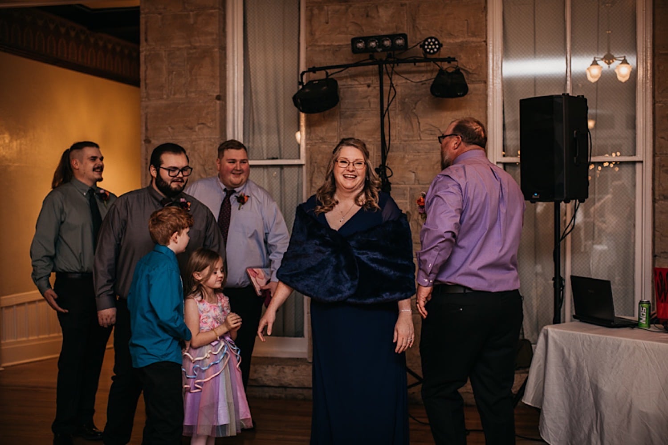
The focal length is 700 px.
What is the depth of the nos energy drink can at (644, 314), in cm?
354.5
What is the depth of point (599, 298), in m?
3.701
